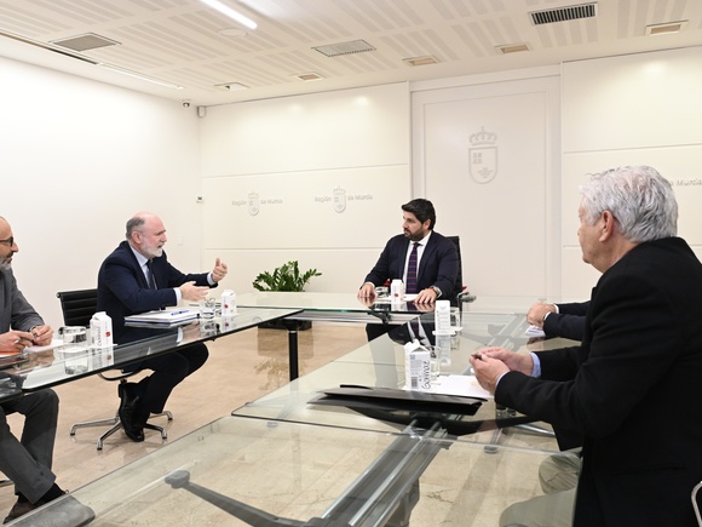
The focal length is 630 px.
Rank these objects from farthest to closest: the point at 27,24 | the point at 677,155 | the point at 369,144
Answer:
1. the point at 369,144
2. the point at 677,155
3. the point at 27,24

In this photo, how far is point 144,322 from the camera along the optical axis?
3.41 meters

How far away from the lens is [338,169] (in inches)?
335

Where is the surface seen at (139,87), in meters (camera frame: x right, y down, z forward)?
(-2.71, -2.25, 8.04)

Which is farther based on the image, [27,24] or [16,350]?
[27,24]

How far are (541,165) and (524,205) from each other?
0.51 meters

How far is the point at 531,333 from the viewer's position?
282 centimetres

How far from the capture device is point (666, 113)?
6939mm

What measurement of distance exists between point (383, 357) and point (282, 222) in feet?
21.6

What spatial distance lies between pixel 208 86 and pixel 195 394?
447 centimetres

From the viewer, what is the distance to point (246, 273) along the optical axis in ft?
29.9

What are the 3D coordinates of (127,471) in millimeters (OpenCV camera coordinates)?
(-491, 458, 1382)

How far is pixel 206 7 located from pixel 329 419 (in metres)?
4.39

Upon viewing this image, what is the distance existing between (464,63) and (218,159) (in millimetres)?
3882

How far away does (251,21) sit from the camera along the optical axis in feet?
17.9

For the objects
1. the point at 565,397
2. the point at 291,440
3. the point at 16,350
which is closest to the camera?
the point at 565,397

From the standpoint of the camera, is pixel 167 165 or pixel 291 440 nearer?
pixel 291 440

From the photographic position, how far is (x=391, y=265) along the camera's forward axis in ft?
15.6

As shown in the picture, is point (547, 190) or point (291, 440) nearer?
point (291, 440)

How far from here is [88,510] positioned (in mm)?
1177

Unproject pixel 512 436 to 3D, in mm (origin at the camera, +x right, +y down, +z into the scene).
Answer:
(386, 414, 1537)

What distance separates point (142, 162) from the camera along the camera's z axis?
8.28 meters

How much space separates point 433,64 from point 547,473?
21.2 ft
